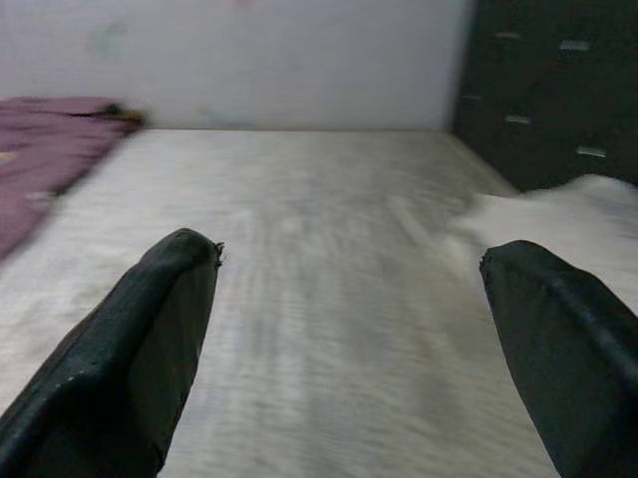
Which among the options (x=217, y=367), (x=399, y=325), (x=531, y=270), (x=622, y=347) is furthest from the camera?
(x=399, y=325)

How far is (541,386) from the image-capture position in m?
0.080

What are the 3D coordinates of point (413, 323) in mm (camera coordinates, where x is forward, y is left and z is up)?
(632, -148, -137)

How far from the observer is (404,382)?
53.3 cm

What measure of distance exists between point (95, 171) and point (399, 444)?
1000 mm

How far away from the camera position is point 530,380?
84mm

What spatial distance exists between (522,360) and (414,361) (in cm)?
50.8

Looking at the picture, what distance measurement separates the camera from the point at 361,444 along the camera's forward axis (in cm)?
45.8

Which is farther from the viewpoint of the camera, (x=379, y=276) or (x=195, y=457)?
(x=379, y=276)

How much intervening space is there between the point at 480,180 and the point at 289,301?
0.701 m

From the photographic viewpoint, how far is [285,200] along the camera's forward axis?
3.176ft

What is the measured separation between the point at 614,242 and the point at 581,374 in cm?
57.1

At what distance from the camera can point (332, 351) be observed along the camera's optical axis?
0.575 meters

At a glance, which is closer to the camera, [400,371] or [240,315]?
[400,371]

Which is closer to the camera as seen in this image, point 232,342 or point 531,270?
point 531,270

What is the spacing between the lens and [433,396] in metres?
0.517

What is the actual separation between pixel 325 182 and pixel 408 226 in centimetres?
27.4

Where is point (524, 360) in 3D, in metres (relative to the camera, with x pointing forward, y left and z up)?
(0.086, -0.044, -0.027)

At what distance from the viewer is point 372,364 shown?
55.7 centimetres

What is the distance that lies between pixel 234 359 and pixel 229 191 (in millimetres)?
534

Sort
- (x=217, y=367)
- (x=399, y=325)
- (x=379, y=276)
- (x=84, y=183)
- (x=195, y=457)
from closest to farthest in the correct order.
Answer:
(x=195, y=457)
(x=217, y=367)
(x=399, y=325)
(x=379, y=276)
(x=84, y=183)

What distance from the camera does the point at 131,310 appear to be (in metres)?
0.065

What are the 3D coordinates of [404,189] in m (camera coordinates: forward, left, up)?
(1.039, -0.221, 0.115)
